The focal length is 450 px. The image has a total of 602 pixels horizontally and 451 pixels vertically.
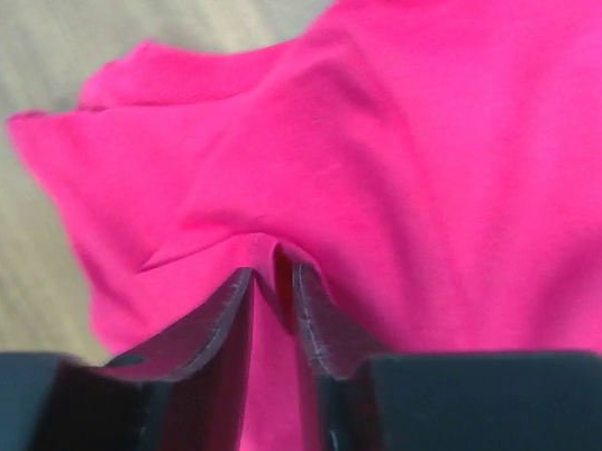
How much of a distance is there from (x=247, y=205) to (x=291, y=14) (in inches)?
2.82

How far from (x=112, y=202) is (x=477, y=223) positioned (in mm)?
135

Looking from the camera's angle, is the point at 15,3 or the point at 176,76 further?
the point at 15,3

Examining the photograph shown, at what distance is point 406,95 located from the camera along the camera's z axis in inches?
5.01

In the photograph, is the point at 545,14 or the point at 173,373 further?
the point at 545,14

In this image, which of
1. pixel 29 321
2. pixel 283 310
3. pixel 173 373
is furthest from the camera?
pixel 29 321

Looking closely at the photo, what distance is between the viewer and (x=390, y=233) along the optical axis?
0.441 feet

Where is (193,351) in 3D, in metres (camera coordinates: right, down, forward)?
(-0.019, 0.022, 0.078)

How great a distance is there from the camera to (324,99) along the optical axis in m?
0.137

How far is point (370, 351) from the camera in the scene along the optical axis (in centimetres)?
8.0

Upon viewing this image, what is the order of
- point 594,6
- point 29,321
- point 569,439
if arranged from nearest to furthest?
point 569,439, point 594,6, point 29,321

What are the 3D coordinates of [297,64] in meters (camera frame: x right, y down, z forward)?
(-0.001, -0.050, 0.138)

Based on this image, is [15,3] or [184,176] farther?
[15,3]

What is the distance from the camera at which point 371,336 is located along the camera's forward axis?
0.287 ft

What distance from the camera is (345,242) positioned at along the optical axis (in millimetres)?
139

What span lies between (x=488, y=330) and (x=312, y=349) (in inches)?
2.96

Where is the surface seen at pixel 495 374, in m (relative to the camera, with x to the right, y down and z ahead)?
(0.014, 0.011, 0.033)

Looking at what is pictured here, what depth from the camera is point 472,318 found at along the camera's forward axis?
13.2 cm

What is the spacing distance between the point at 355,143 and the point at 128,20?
0.119 m

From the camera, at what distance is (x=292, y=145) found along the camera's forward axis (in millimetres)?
144

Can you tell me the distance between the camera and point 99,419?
0.038 meters

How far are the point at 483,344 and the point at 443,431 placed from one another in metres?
0.114

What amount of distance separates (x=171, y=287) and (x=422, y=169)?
101 millimetres
